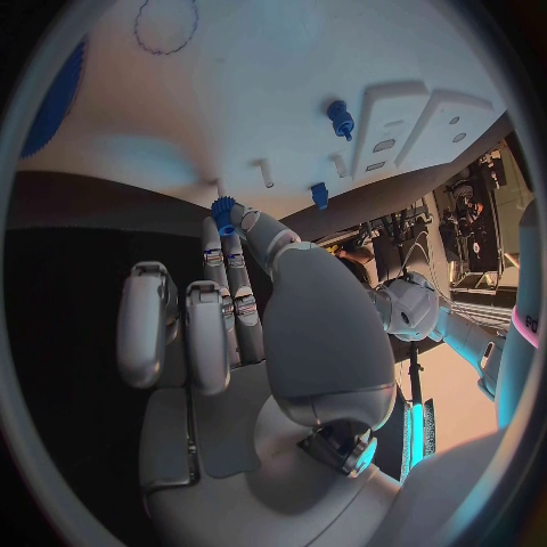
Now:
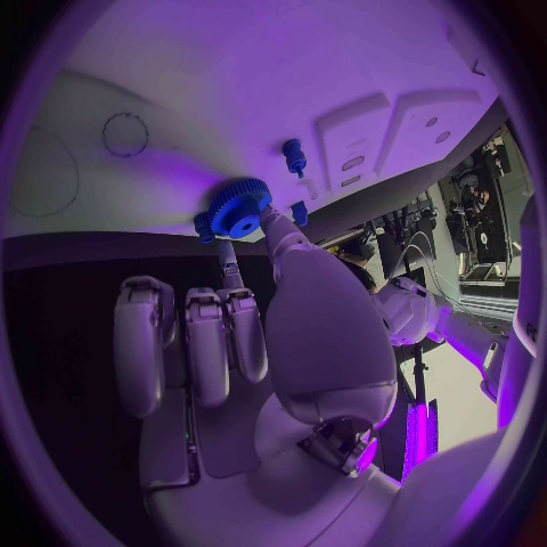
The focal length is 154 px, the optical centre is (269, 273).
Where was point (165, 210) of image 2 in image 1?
[180, 158]
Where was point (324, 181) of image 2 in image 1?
[350, 163]
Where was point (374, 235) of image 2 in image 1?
[369, 238]
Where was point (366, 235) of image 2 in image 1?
[361, 237]
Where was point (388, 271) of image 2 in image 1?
[384, 274]
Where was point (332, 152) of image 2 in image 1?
[372, 126]
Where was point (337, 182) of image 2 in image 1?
[364, 166]
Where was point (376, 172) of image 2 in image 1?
[396, 164]
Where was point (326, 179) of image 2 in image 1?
[353, 160]
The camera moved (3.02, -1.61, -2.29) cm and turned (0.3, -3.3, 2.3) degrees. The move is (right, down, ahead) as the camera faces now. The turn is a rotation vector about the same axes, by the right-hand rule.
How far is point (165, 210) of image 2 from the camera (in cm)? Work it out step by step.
In image 1: (180, 158)
Lens distortion: too large to triangulate
Depth ≈ 10.8 cm
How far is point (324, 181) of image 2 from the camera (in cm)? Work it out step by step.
In image 1: (350, 163)
Lens distortion: too large to triangulate
Depth ≈ 15.6 cm
